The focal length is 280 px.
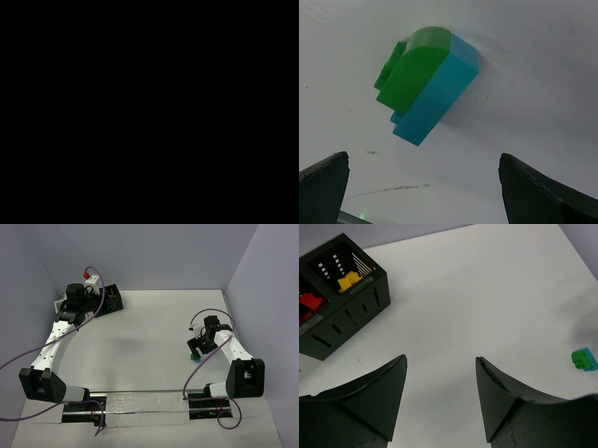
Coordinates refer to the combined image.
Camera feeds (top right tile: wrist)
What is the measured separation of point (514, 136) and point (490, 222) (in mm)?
106

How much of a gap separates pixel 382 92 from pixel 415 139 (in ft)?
0.12

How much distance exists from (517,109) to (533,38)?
50 mm

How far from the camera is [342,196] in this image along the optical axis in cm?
13.7

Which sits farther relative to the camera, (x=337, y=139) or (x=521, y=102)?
(x=337, y=139)

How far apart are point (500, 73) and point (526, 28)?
0.03 metres

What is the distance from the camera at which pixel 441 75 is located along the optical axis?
149 mm

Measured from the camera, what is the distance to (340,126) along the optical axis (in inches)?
8.28

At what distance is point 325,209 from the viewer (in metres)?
0.12

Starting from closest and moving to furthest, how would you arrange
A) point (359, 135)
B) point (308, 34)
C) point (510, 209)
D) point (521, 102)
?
point (510, 209), point (308, 34), point (521, 102), point (359, 135)

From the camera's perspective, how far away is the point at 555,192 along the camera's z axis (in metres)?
0.09

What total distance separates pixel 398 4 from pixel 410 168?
130 millimetres

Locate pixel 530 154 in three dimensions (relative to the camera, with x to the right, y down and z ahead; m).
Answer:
(0.063, 0.033, 0.219)

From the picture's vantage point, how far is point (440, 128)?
0.21 metres

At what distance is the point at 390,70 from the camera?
158mm

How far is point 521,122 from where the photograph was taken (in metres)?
0.20

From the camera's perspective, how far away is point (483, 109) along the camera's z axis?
0.648ft

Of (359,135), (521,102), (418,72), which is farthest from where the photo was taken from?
(359,135)

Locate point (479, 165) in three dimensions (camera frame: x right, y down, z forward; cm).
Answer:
(2.5, 4.3, 22.7)

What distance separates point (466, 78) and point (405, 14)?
54 mm

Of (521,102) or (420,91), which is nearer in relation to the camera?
(420,91)

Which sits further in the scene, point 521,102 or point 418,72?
point 521,102

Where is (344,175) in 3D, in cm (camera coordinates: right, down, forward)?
(-5.4, 3.3, 14.1)
